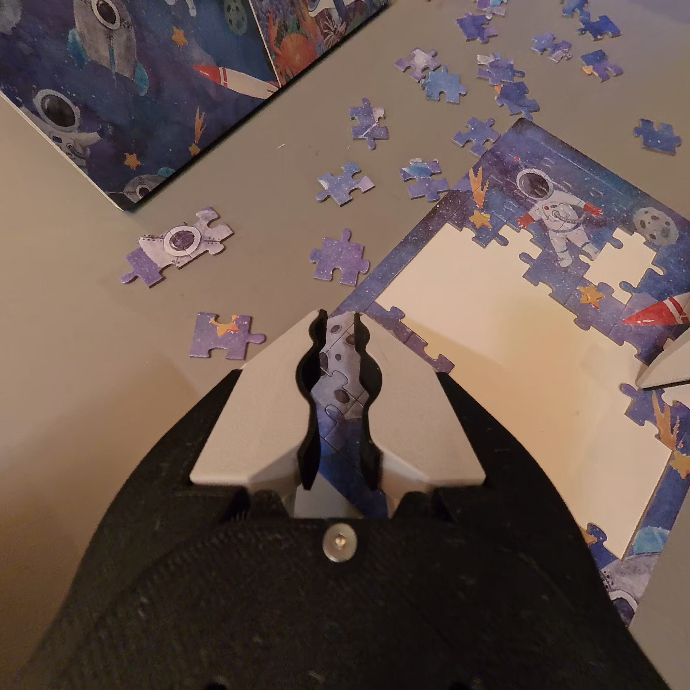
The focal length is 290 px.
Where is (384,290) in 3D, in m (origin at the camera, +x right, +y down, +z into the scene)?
(0.025, -0.035, 0.186)

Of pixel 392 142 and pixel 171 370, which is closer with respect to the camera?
pixel 171 370

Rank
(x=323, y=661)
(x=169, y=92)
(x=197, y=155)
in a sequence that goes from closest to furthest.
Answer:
(x=323, y=661), (x=169, y=92), (x=197, y=155)

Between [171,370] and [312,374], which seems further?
[171,370]

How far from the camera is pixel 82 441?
151mm

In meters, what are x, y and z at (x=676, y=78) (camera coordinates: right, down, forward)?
(0.294, -0.236, 0.257)

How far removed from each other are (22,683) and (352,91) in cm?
31.8

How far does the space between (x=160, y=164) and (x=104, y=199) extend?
1.76 inches

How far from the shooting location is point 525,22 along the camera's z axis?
0.267m

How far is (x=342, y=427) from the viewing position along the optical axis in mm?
161

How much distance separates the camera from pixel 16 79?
133 mm

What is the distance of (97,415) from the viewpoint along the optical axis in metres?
0.155

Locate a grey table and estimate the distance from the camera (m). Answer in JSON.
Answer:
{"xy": [93, 373], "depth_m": 0.161}

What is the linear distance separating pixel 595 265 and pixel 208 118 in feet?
0.927

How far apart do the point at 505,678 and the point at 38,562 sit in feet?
0.657

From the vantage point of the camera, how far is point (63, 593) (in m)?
0.133

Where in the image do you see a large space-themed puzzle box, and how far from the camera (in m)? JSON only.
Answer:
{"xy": [130, 93], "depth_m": 0.163}

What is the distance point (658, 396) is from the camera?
17.6 centimetres

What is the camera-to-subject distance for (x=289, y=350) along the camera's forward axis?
0.105 metres
